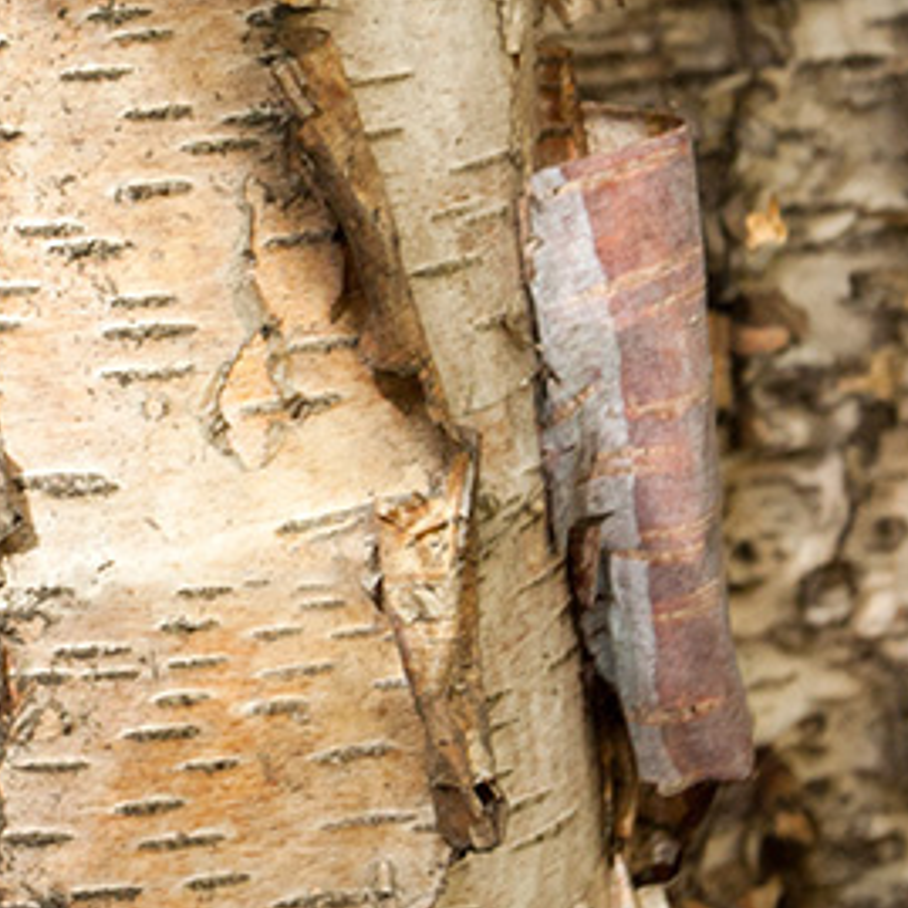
Query: What's the actual width across the pointed bark shard at (636, 437)? (in centimeters)
Result: 2.2
Query: What's your best estimate of how long the pointed bark shard at (636, 437) is? (in centimeters)
Result: 9.2
